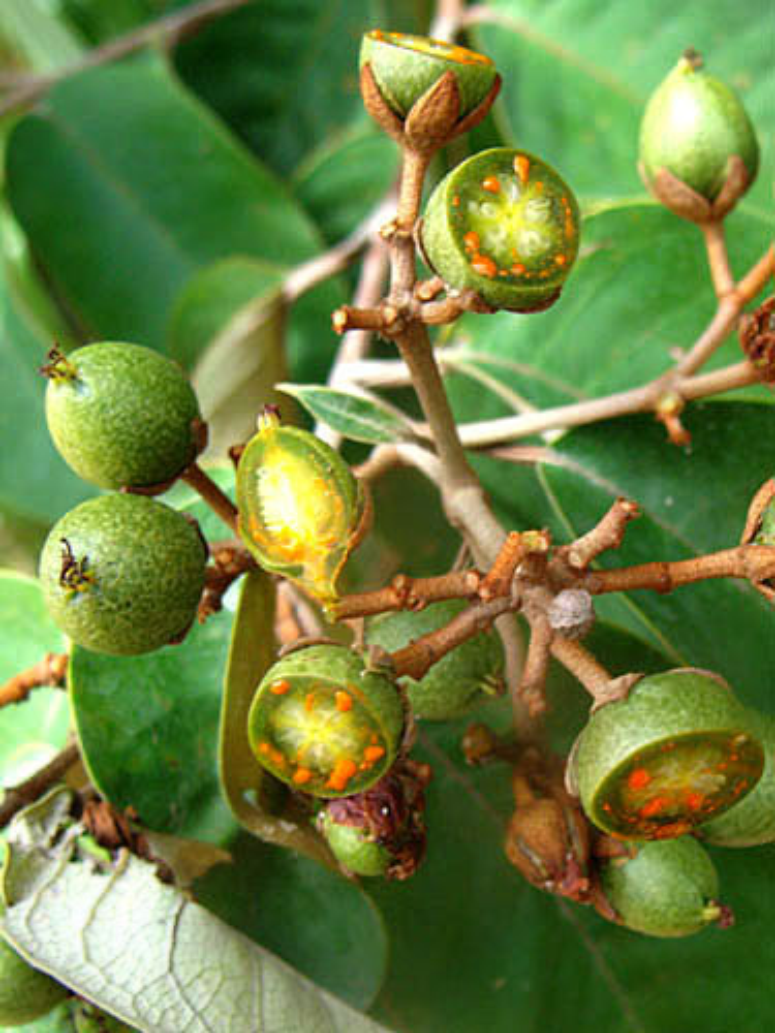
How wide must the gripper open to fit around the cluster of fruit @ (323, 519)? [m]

approx. 0.079 m

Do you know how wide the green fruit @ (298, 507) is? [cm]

approx. 1.2 cm

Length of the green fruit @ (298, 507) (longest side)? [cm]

approx. 1.8 cm

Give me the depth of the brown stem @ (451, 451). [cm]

approx. 18.6 cm

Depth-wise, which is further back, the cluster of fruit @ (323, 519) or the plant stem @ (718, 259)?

the plant stem

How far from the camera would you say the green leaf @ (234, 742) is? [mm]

approx. 185 mm

